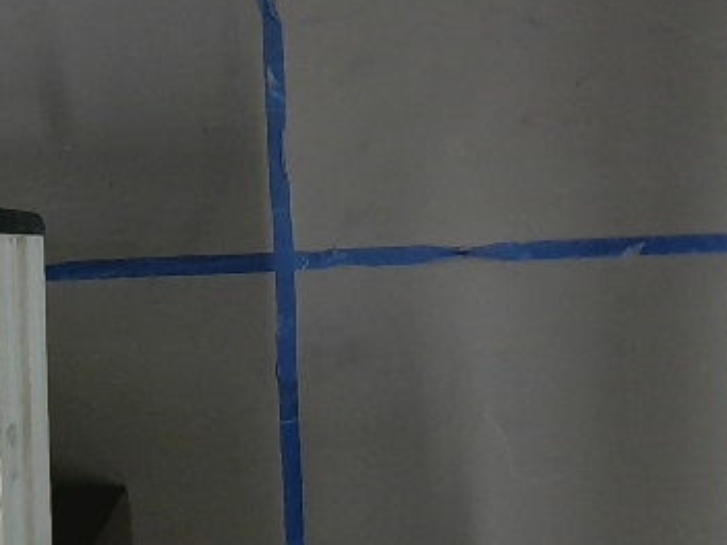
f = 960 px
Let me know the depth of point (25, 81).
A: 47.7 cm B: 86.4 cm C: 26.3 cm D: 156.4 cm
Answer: A: 47.7 cm
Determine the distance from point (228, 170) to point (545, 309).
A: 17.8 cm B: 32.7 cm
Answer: A: 17.8 cm
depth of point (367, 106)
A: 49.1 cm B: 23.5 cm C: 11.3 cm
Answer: A: 49.1 cm
